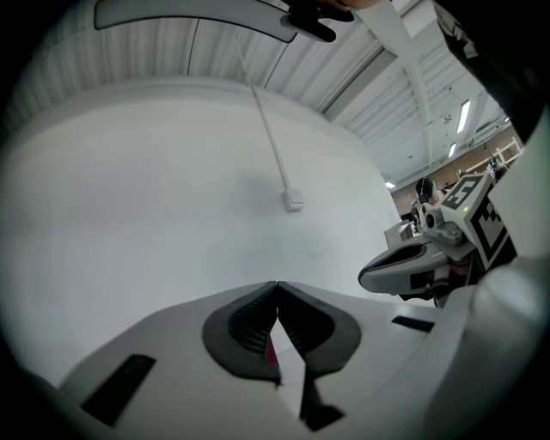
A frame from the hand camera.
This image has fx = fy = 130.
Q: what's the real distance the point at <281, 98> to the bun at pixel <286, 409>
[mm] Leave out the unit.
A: no bun in view
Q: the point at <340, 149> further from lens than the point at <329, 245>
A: yes
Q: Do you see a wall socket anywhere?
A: yes
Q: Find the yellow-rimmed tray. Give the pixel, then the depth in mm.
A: can't see any yellow-rimmed tray
